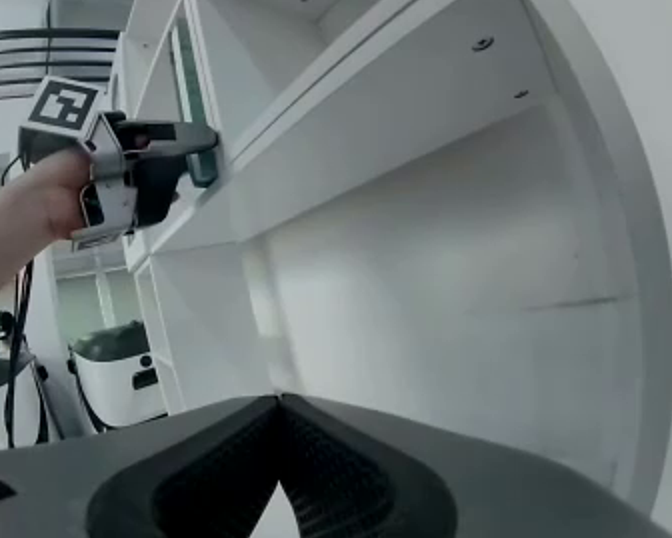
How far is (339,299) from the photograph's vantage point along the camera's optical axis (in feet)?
2.01

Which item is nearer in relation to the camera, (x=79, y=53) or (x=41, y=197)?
(x=41, y=197)

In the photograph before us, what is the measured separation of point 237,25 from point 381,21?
0.30 meters

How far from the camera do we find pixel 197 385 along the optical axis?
60.8 centimetres

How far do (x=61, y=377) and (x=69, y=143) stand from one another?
1835 millimetres

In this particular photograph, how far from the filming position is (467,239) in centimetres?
40.5

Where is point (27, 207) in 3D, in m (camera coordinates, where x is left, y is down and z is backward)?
(0.256, -0.049, -0.170)

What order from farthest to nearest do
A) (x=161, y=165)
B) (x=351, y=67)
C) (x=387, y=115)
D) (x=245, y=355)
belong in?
(x=245, y=355) > (x=161, y=165) > (x=387, y=115) > (x=351, y=67)

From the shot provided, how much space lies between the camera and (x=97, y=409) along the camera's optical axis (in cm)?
99.3

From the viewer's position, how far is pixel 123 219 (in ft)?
0.75

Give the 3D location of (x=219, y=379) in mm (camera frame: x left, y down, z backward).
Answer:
(263, 260, -646)

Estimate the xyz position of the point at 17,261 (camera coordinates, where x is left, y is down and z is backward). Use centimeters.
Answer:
(27.4, -0.2, -17.5)

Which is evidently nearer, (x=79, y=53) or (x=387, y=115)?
(x=387, y=115)

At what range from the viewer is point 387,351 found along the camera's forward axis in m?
0.54

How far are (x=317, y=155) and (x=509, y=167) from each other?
0.24m

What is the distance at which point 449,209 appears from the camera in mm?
413

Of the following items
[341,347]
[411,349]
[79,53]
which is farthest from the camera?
[79,53]

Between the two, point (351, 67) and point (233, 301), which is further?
point (233, 301)

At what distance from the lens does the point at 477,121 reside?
0.30 metres

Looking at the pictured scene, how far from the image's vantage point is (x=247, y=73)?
321mm

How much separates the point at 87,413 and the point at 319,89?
1.59 metres

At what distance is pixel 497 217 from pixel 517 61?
0.705ft

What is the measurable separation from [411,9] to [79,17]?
4154mm
